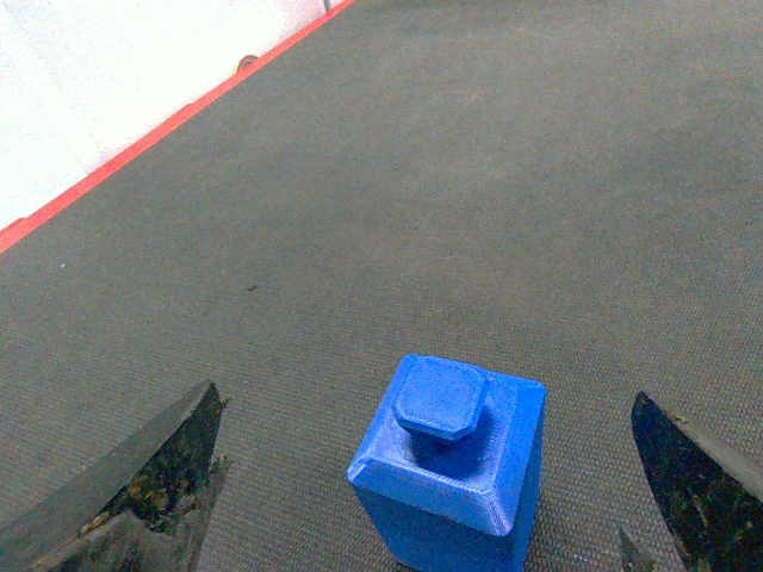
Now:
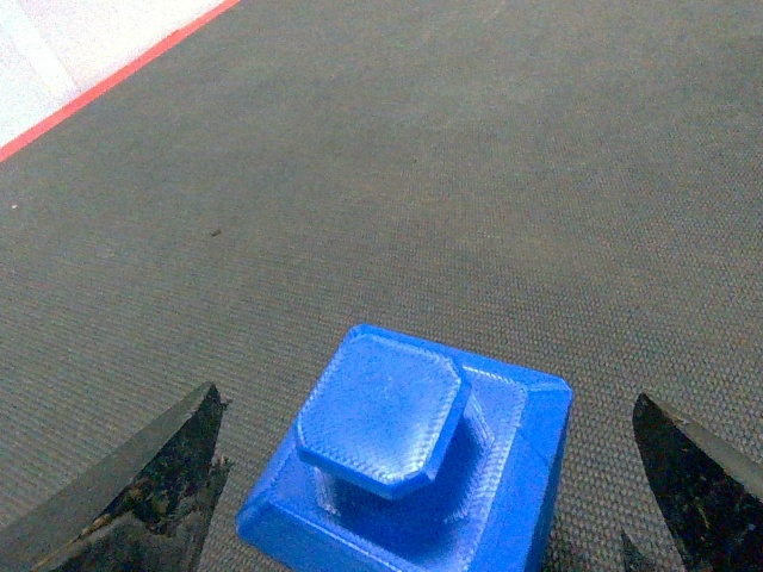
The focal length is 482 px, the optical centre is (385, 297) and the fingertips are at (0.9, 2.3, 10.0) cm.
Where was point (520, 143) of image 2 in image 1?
[499, 213]
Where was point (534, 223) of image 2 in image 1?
[514, 278]
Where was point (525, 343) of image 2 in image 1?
[511, 370]
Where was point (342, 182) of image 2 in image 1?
[357, 245]
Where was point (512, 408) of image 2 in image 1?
[510, 399]
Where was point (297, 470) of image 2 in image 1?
[389, 436]
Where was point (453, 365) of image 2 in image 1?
[479, 372]
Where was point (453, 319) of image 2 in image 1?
[456, 354]
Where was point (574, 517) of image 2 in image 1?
[553, 492]
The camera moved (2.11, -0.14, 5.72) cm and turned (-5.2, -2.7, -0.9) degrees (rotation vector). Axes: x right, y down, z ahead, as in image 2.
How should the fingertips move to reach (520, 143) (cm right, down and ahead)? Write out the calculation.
Same point in image 1: (499, 213)
Lens distortion: small
Corrected for the turn = (499, 213) rotated by (5.2, 2.7, 0.9) degrees = (528, 168)
Disparity in y = 168 - 143 = 25 px
Pixels from centre = 168 - 297 = -129 px
Depth = (focal length * move down - pixels from centre * move ahead) / disparity = (482 * (-0.14) - (-129) * 5.72) / 25 = (-67.48 - (-737.88)) / 25 = 670.4 / 25 = 26.8 cm
Right of the camera ≈ 7.6 cm
Down from the camera ≈ -8.7 cm
From the fingertips = (right, down, depth) - fingertips = (7.6, -8.7, 26.8) - (0.9, 2.3, 10.0) = (6.7, -11.0, 16.8) cm
If I closed now, would that point be between the fingertips? no
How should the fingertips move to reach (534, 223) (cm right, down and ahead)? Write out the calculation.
Same point in image 1: (514, 278)
Lens distortion: small
Corrected for the turn = (514, 278) rotated by (5.2, 2.7, 0.9) degrees = (540, 236)
Disparity in y = 236 - 223 = 13 px
Pixels from centre = 236 - 297 = -61 px
Depth = (focal length * move down - pixels from centre * move ahead) / disparity = (482 * (-0.14) - (-61) * 5.72) / 13 = (-67.48 - (-348.92)) / 13 = 281.44 / 13 = 21.6 cm
Right of the camera = (x - centre x) * depth / focal length = (534 - 385) * 21.6 / 482 = 6.7 cm
Down from the camera = (y - centre y) * depth / focal length = (223 - 297) * 21.6 / 482 = -3.3 cm
From the fingertips = (right, down, depth) - fingertips = (6.7, -3.3, 21.6) - (0.9, 2.3, 10.0) = (5.8, -5.6, 11.6) cm
If I closed now, would that point be between the fingertips? no
